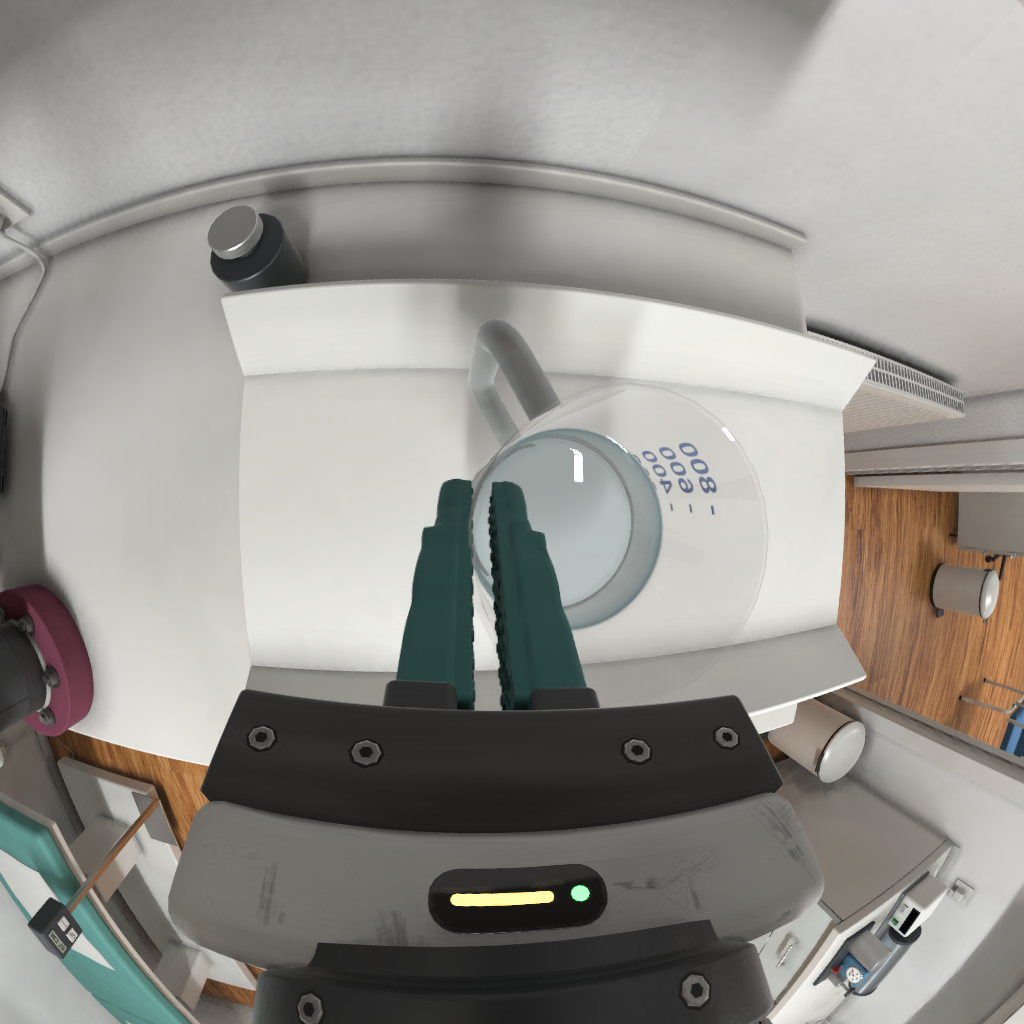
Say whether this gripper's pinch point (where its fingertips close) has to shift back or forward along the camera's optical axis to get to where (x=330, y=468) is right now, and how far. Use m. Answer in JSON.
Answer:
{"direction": "forward", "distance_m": 0.115}

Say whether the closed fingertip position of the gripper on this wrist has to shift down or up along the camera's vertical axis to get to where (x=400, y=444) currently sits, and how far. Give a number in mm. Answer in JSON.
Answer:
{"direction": "up", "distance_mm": 41}

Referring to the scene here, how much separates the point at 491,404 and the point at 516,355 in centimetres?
7.8

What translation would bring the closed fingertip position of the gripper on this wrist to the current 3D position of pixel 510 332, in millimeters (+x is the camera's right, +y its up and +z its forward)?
(11, 53, -32)

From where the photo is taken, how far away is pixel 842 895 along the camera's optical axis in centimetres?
66.0

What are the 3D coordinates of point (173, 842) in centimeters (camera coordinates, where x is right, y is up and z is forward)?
(-130.4, -127.3, 103.3)

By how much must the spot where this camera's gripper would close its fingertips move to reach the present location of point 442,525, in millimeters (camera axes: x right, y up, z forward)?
(-8, -8, -39)

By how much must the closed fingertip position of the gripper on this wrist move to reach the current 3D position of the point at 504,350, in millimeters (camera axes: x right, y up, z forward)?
(9, 47, -33)

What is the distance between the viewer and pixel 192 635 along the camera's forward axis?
0.334m

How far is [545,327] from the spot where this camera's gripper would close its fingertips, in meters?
0.158

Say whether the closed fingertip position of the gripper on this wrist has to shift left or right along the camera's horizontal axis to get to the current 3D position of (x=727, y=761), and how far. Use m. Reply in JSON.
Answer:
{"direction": "right", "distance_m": 0.043}

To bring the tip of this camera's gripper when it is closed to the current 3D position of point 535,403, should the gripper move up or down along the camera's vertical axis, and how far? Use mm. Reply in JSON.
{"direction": "up", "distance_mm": 30}

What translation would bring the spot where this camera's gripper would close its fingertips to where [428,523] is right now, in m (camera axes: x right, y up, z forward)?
(-0.044, -0.012, 0.126)

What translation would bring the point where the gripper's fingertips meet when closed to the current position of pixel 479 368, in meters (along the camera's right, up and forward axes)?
(-0.001, 0.053, 0.005)

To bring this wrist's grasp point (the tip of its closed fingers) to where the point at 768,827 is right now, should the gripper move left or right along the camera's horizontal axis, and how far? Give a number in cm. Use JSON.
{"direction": "right", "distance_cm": 4.5}

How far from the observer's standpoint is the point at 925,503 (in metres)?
1.596

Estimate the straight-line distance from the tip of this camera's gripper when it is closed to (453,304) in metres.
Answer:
0.150

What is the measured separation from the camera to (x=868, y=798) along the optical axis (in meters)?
1.025
